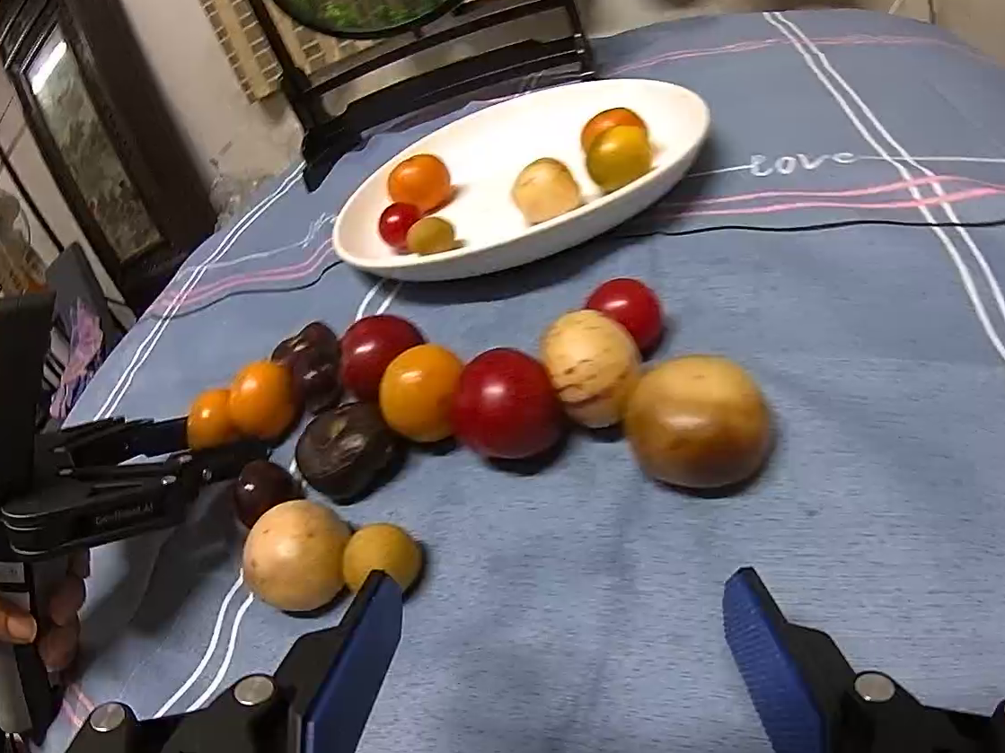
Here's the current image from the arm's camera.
If the dark purple fruit at (266, 484) were spun around to face directly toward the glossy red fruit at (506, 403), which side of the picture would it be facing, left or right?
right

Seen from the camera, in which direction would pushing the dark purple fruit at (266, 484) sideways first bring it nearer to the glossy red fruit at (506, 403): right or left?
right

